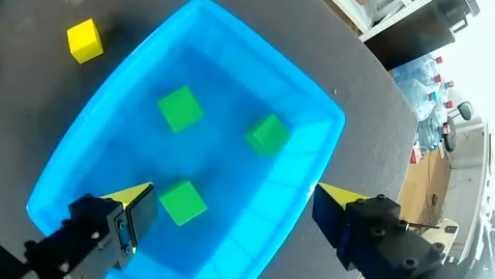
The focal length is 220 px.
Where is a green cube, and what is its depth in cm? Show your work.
Position in the image: (181, 111)
Edges: (164, 118), (195, 101)
Span in pixels = √((195 - 164)² + (118 - 101)²) = 35 px
Actual span ≈ 2.9 cm
Depth = focal length · actual span / span in pixels = 220 · 2.9 / 35 = 18.2 cm
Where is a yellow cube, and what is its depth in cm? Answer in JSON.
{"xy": [85, 45], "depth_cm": 16.2}
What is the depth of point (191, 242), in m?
0.18
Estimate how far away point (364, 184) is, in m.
0.26
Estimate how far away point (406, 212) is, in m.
1.32
